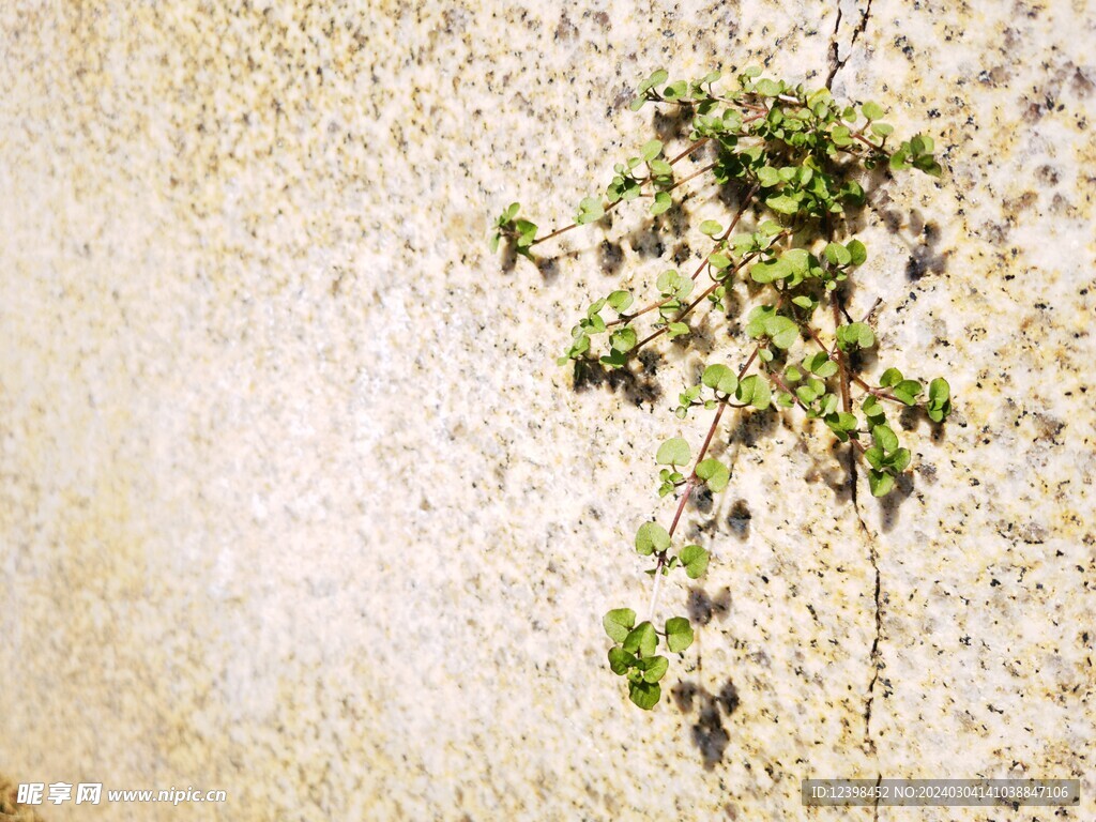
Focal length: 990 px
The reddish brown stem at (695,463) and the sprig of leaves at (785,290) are 0.050 metres apart.
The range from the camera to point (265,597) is 0.338 metres.
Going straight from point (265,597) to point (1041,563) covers 0.238 metres.
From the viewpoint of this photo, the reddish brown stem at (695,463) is 0.259 metres away.
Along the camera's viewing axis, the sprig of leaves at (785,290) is 0.246 metres out.
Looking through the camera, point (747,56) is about 0.251 metres away.
